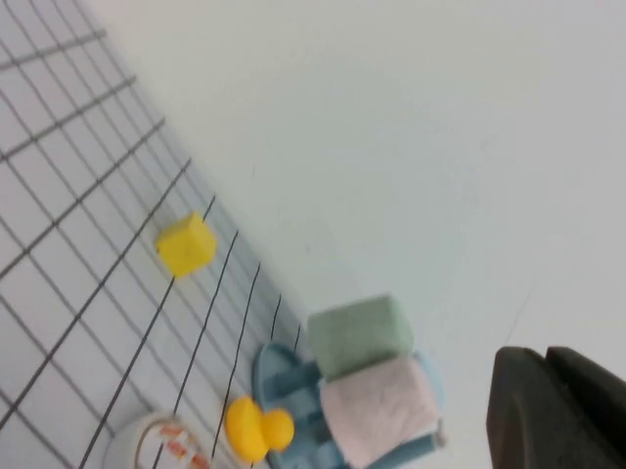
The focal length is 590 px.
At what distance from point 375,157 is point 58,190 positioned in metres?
0.358

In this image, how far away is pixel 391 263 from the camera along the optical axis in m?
0.722

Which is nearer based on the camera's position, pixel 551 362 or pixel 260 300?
pixel 551 362

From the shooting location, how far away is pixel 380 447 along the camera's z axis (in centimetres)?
51.2

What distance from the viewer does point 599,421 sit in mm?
89

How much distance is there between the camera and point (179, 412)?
0.414 meters

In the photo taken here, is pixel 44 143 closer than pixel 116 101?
Yes

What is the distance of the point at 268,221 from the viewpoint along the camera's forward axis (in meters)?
0.696

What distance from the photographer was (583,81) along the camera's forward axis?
62.0cm

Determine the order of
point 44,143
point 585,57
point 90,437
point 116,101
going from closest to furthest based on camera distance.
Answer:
point 90,437, point 44,143, point 116,101, point 585,57

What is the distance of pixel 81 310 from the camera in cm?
36.4

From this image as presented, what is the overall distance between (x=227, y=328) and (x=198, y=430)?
0.134 metres

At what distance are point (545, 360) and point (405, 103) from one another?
1.814 feet

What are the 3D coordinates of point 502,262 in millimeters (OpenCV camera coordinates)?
(227, 26, 722)

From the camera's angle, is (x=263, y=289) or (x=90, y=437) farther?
(x=263, y=289)

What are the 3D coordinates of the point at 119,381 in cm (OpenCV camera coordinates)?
(-11.9, 8.6, 36.8)

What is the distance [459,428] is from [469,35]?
1.761 feet

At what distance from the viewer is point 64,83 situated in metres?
0.467

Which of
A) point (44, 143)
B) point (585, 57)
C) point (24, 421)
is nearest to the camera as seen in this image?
point (24, 421)

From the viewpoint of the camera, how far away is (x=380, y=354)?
21.33 inches

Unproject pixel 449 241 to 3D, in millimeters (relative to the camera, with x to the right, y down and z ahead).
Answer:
(160, 1, 708)

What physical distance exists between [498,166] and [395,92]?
14.5 cm

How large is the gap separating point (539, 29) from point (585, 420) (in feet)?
1.939
